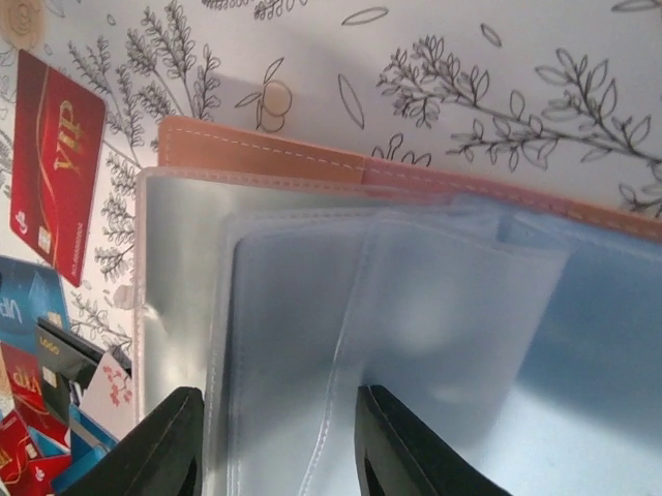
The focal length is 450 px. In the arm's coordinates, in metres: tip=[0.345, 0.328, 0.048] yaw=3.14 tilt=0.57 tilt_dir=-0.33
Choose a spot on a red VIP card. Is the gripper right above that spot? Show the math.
Red VIP card: at (60, 109)
Where the gripper would land: (316, 380)
Offset right in the image ≈ -0.121 m
Offset up in the image ≈ 0.068 m
Image right, in the arm's axes = (cos(yaw), sin(yaw)) = (cos(3.14), sin(3.14)) = (-1.000, 0.002)
Image up, in the arm's axes = (-sin(yaw), cos(yaw)) = (-0.002, -1.000)
Move = offset right * image right + offset up * image up = -0.121 * (-1.000, 0.002) + 0.068 * (-0.002, -1.000) = (0.121, -0.068) m
Goal = tip + move = (0.345, 0.328) + (0.121, -0.068) = (0.466, 0.260) m
Distance to move = sqrt(0.121^2 + (-0.068)^2) = 0.139 m
Lined up (within 0.02 m)? 0.139 >= 0.02, so no
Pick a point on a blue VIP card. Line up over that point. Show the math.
Blue VIP card: at (29, 289)
Where the gripper would land: (316, 380)
Offset right in the image ≈ -0.173 m
Offset up in the image ≈ -0.016 m, after correcting for the viewing angle (in raw pixels, the point is above the landing spot)
Image right, in the arm's axes = (cos(yaw), sin(yaw)) = (cos(3.14), sin(3.14)) = (-1.000, 0.002)
Image up, in the arm's axes = (-sin(yaw), cos(yaw)) = (-0.002, -1.000)
Move = offset right * image right + offset up * image up = -0.173 * (-1.000, 0.002) + (-0.016) * (-0.002, -1.000) = (0.173, 0.016) m
Goal = tip + move = (0.345, 0.328) + (0.173, 0.016) = (0.518, 0.344) m
Distance to move = sqrt(0.173^2 + 0.016^2) = 0.174 m
Lined up to begin with (within 0.02 m)? 0.174 >= 0.02, so no
